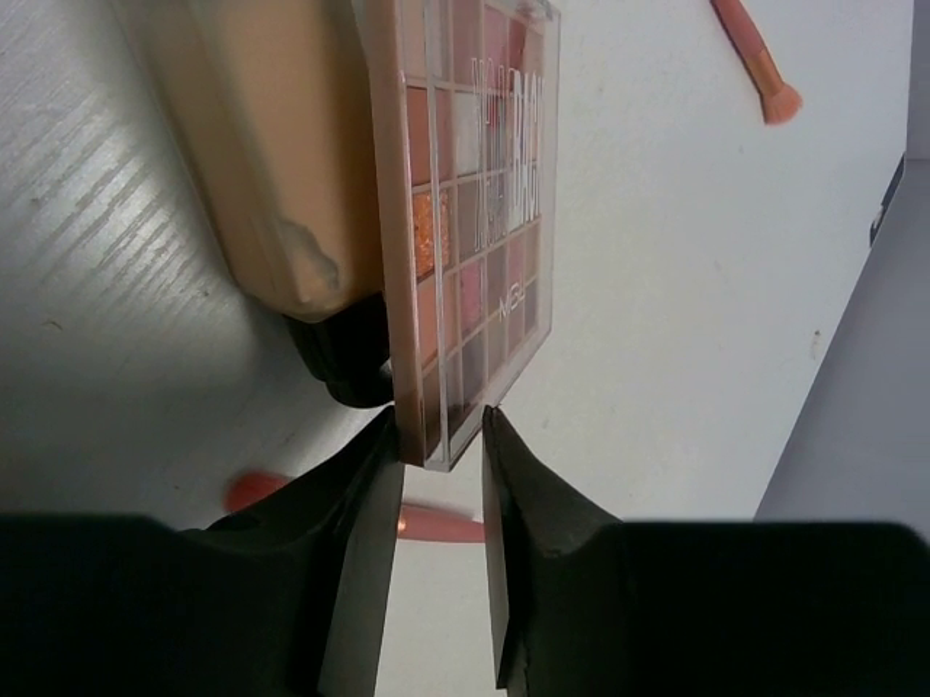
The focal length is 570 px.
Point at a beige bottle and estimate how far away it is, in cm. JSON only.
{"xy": [259, 80], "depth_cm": 9.7}
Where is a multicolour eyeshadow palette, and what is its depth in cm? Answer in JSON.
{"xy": [462, 68], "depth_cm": 12.6}
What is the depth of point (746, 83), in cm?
30.1
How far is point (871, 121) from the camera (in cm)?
49.2
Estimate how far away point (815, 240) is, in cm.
46.1
